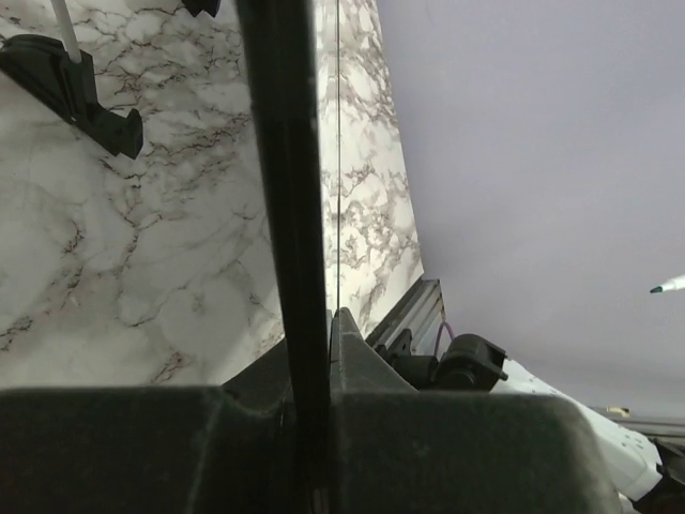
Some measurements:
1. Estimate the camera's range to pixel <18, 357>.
Roughly 19.6 centimeters.
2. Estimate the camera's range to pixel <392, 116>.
Roughly 71.6 centimeters.
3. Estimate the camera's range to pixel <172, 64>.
Roughly 29.6 centimeters.
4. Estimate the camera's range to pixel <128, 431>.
Roughly 3.2 centimeters.
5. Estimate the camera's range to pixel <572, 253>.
Roughly 72.2 centimeters.
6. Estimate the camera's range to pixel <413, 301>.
Roughly 74.1 centimeters.
